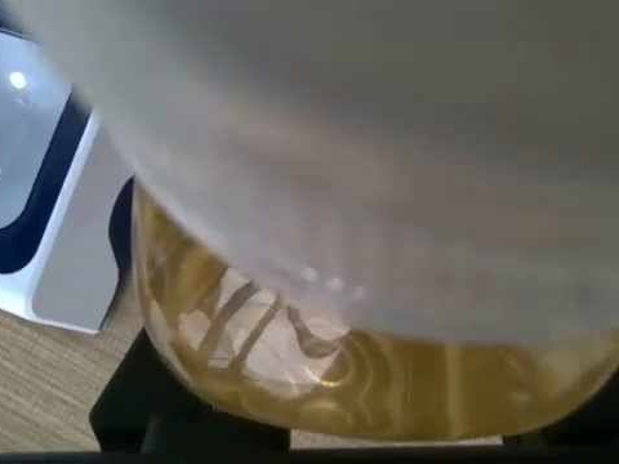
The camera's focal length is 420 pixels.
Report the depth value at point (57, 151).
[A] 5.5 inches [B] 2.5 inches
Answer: A
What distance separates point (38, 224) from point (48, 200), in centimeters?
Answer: 0.9 centimeters
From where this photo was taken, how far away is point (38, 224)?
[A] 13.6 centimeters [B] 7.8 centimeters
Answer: A
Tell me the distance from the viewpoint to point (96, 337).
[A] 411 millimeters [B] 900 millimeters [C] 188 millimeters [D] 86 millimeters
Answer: C
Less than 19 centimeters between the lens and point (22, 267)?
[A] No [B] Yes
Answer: B
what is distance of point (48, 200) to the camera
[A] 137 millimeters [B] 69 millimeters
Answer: A
